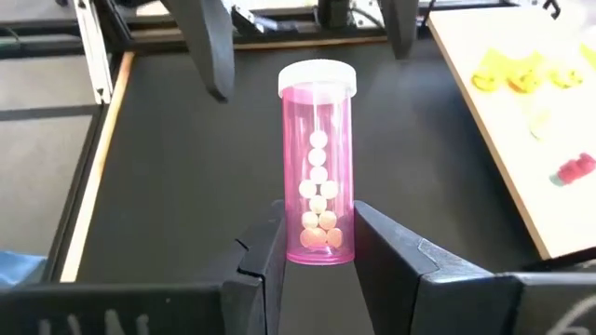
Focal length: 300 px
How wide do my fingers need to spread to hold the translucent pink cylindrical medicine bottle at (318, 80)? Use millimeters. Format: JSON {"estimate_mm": 22}
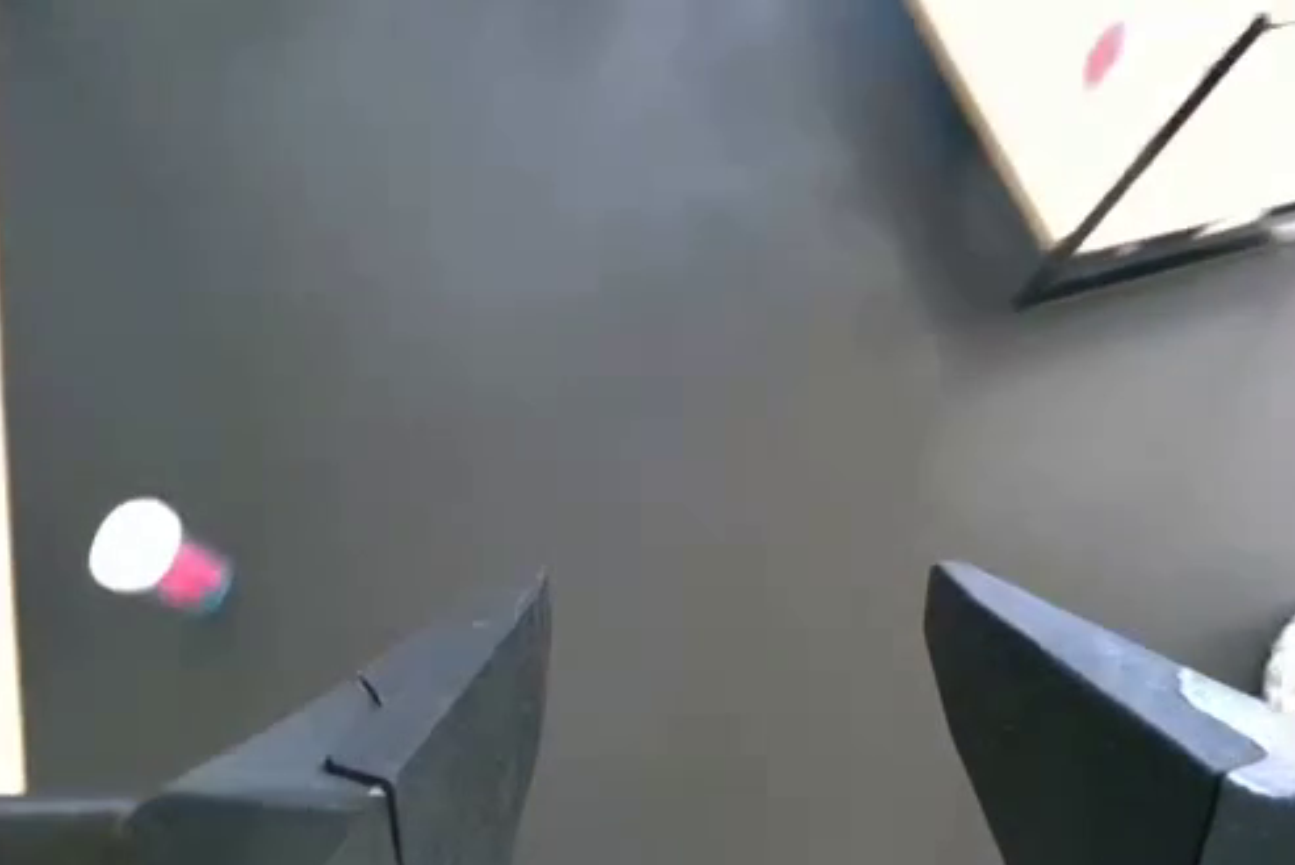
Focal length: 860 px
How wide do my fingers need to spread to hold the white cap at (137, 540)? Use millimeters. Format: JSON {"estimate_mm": 28}
